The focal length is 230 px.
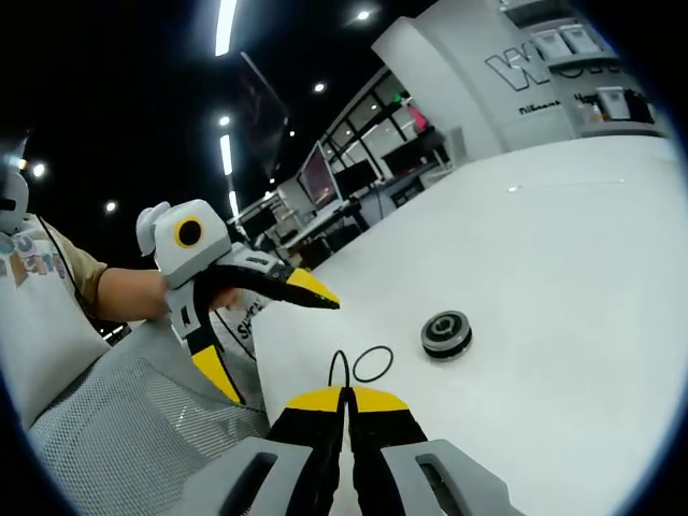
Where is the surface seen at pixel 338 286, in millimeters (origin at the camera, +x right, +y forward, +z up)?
(-17, 440, -28)

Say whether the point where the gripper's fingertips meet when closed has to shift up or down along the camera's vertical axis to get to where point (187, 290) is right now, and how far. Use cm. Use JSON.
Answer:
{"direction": "up", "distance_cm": 4.5}

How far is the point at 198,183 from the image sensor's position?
297.2cm

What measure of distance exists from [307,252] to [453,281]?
3326mm

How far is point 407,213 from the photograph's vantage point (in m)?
0.647

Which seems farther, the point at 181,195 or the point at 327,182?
the point at 181,195

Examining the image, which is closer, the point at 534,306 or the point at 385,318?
the point at 534,306

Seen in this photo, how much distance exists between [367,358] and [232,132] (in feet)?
10.954

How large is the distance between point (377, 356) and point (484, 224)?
275 mm

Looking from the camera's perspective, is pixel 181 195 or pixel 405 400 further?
pixel 181 195

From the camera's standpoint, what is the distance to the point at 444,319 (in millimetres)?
172

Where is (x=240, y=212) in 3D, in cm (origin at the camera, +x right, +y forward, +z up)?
(-258.1, 494.5, 144.7)

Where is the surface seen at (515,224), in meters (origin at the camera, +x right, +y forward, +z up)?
(0.246, 0.260, 0.070)

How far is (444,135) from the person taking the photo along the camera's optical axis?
6.182 ft

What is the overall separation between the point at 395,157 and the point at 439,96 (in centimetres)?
139.0

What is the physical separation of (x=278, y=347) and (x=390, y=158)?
340.5cm

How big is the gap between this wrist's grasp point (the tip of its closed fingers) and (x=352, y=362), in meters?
0.101

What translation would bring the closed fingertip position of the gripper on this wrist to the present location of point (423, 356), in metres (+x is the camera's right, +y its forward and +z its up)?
(0.061, 0.053, -0.011)

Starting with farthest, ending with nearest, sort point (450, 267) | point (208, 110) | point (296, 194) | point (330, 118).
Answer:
point (296, 194) → point (330, 118) → point (208, 110) → point (450, 267)

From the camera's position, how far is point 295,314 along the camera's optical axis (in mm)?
431

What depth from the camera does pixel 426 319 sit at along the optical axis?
8.56 inches

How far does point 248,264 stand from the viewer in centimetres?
19.5

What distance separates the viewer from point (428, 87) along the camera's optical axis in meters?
1.644

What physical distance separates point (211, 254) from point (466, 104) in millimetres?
2434

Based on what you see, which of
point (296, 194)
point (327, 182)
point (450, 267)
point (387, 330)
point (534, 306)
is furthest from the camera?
point (296, 194)

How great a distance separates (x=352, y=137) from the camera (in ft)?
13.027

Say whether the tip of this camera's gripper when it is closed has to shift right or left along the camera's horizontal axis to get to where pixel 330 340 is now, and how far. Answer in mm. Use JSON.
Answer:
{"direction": "left", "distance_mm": 25}
